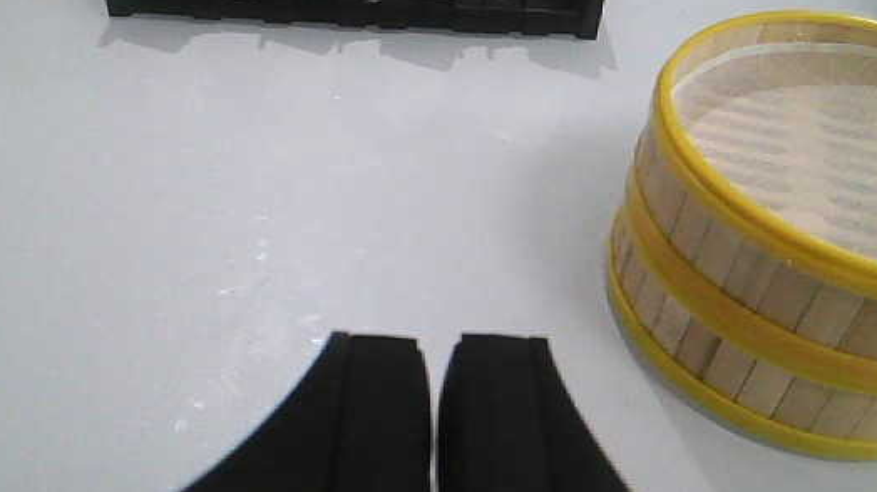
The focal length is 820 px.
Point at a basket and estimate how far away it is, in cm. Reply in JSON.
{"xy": [790, 236], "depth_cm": 34.2}
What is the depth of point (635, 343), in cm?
46.1
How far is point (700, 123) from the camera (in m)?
0.444
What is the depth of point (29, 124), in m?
0.566
